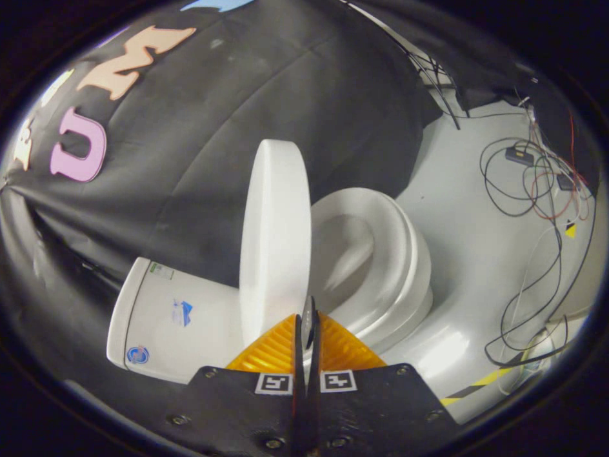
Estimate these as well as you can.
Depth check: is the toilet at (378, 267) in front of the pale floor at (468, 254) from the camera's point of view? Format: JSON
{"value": true}
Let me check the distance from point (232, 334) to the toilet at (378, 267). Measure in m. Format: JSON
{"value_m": 0.380}
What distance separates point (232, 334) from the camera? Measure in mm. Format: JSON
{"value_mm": 420}
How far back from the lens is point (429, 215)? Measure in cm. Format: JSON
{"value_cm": 69.1}
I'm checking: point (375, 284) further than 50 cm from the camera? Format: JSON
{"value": false}
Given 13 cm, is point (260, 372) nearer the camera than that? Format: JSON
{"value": true}
